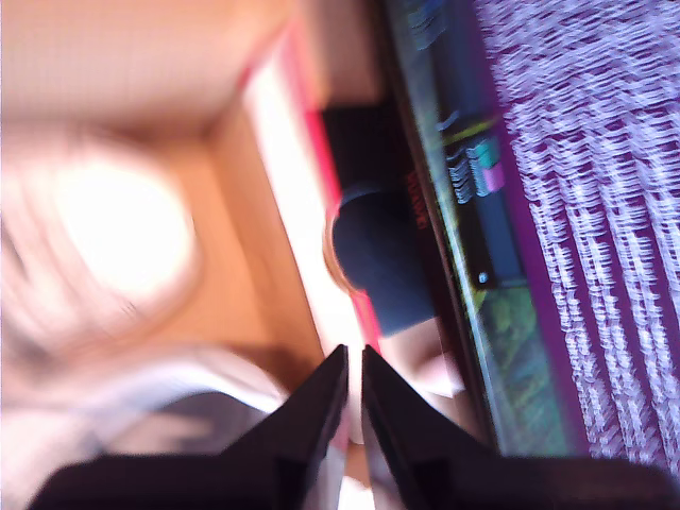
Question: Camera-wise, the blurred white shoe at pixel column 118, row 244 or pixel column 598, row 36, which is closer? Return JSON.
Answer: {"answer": "pixel column 598, row 36"}

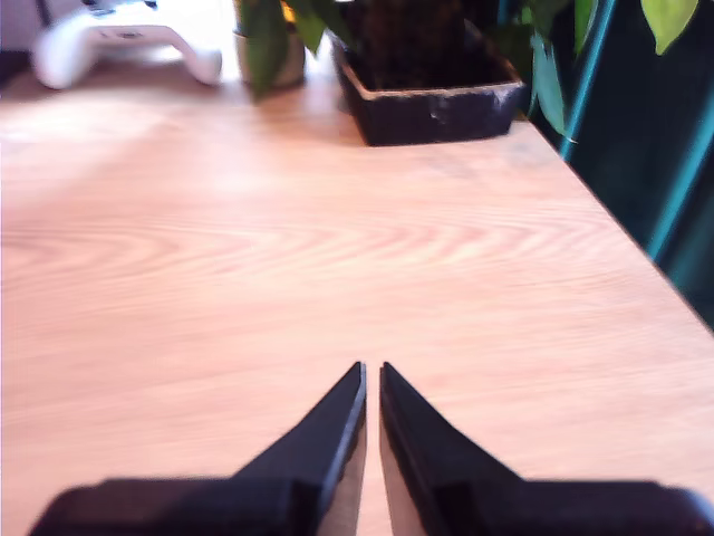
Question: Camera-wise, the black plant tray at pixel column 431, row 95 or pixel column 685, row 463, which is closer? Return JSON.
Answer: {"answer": "pixel column 685, row 463"}

